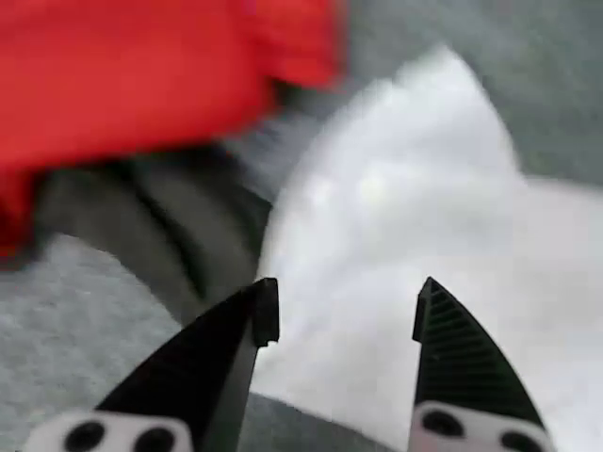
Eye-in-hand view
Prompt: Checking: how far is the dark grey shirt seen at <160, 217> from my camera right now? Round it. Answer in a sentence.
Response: The distance between the camera and the dark grey shirt seen at <160, 217> comes out to 7 in.

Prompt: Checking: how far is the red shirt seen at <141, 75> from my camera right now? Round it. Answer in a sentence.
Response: The distance between the camera and the red shirt seen at <141, 75> comes out to 6 in.

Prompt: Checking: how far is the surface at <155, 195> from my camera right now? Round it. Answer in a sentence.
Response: The distance between the camera and the surface at <155, 195> comes out to 7 in.

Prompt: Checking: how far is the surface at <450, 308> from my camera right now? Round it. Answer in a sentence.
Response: The distance between the camera and the surface at <450, 308> comes out to 4 in.

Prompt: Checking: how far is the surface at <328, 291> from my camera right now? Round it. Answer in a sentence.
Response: The distance between the camera and the surface at <328, 291> comes out to 8 in.

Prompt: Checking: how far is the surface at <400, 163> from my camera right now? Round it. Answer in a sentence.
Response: The distance between the camera and the surface at <400, 163> comes out to 7 in.

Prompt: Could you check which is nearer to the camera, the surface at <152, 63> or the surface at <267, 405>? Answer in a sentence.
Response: For the surface at <152, 63> versus the surface at <267, 405>, closer to the camera is the surface at <152, 63>.

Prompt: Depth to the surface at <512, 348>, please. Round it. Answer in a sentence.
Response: Looking through the camera, the surface at <512, 348> is about 9 in away.

